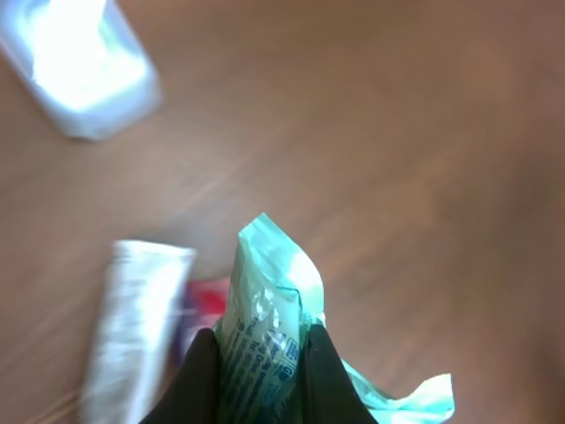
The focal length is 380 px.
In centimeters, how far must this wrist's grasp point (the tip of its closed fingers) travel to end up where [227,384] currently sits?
1.3

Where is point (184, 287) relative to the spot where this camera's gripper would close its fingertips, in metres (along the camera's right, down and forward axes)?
(-0.083, 0.037, 0.256)

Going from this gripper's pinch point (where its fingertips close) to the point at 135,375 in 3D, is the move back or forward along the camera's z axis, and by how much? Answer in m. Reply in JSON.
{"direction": "forward", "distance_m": 0.229}

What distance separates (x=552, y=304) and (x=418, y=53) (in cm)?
35.8

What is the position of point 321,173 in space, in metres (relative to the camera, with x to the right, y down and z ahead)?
(0.044, -0.044, 0.444)

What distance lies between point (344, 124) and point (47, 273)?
1.176 ft

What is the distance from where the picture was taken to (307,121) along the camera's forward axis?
449 mm

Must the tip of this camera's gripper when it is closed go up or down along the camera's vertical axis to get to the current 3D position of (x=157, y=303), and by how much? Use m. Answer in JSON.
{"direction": "down", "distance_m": 0.048}

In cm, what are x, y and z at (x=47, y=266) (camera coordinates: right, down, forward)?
(-22.6, 5.3, 34.8)

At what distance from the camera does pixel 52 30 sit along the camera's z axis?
0.31 m

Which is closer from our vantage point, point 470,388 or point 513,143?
point 470,388

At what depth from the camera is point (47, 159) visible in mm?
362

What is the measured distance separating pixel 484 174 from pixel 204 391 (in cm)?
52.1

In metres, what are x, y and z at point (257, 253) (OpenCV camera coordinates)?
(-0.007, 0.011, 0.098)

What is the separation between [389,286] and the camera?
44.5 cm

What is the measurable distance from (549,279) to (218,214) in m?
0.42

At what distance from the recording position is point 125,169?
0.38 meters

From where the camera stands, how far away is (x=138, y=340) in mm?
326

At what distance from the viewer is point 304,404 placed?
0.06 metres

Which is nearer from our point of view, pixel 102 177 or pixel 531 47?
pixel 102 177

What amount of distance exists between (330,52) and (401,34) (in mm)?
107

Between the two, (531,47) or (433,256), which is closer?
(433,256)

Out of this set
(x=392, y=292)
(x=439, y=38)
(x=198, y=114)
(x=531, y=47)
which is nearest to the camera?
(x=198, y=114)

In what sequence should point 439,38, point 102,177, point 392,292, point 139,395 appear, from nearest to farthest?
point 139,395
point 102,177
point 392,292
point 439,38

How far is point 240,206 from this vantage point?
1.347 feet

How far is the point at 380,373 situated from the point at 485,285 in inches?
6.76

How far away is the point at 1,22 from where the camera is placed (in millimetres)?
291
